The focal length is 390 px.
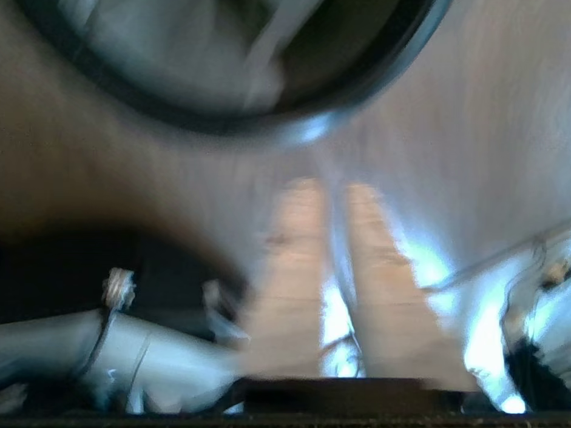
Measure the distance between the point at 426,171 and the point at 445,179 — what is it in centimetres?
6.0

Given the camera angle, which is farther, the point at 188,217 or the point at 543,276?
the point at 543,276

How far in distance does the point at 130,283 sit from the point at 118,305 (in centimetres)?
3.5

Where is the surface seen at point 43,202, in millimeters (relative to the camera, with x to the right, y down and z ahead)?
(-362, -17, 593)

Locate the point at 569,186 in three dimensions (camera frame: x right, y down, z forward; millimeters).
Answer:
(722, -70, 960)

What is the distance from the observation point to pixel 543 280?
4.173 ft

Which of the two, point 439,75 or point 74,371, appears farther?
point 439,75

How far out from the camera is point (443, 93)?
0.675m

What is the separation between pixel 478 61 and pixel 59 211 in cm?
72.6

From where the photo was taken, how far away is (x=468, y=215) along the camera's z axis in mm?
931

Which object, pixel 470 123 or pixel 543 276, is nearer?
pixel 470 123

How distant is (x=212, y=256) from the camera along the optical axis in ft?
2.550

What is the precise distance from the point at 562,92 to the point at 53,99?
88.8 centimetres

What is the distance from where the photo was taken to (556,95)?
752mm

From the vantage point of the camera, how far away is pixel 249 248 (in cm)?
79.3

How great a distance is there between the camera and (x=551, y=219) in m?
1.038

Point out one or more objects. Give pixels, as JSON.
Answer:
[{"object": "trash bag", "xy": [181, 50]}]

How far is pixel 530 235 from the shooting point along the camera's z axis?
106.1 cm
